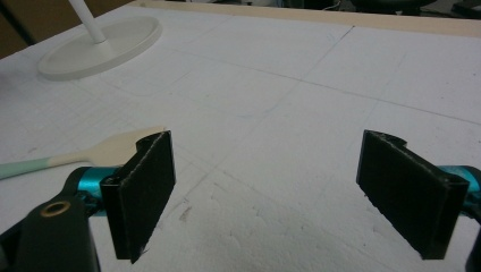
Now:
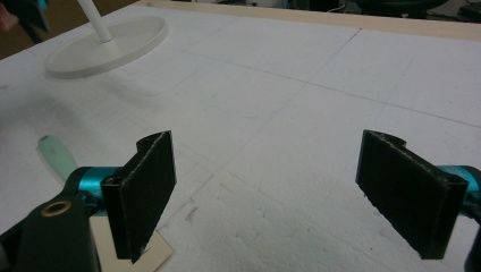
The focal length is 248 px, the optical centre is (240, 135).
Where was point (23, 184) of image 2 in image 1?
[15, 187]
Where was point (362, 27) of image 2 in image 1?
[355, 25]
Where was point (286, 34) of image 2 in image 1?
[280, 32]
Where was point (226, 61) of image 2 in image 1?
[220, 60]
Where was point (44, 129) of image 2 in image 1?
[37, 132]
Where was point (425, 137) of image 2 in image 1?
[418, 133]
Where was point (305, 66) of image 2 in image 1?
[299, 64]
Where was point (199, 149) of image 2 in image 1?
[193, 148]
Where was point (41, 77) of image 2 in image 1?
[34, 79]
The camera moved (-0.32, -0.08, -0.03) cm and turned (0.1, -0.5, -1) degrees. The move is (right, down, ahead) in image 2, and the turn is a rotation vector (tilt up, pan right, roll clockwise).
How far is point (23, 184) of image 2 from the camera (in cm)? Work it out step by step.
In image 1: (15, 187)
Lens distortion: small
Corrected for the turn = (15, 187) rotated by (-0.1, 0.5, 1) degrees = (18, 183)
Parallax in x = 18 - 23 = -5 px, too small to triangulate
Estimated depth ≈ 21.5 cm
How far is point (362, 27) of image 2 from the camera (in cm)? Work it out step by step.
In image 1: (355, 25)
Lens distortion: small
Corrected for the turn = (355, 25) rotated by (-0.1, 0.5, 1) degrees = (359, 27)
Parallax in x = 359 - 362 = -3 px, too small to triangulate
Estimated depth ≈ 30.0 cm
